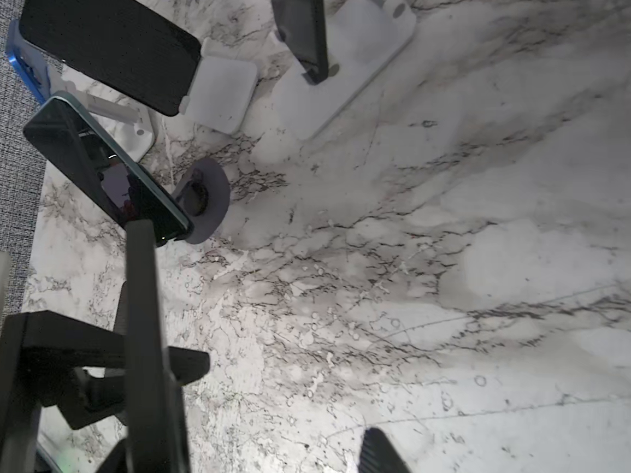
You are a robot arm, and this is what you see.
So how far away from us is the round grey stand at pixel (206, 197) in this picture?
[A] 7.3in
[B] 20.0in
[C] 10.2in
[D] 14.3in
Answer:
D
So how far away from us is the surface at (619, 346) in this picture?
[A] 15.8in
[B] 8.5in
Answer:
B
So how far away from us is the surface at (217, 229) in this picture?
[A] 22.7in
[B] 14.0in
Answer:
B
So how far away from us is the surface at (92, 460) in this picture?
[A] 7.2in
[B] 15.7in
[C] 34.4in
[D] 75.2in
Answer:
B
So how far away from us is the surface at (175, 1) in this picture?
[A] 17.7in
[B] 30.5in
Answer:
A
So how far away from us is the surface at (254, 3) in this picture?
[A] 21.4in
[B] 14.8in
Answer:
B
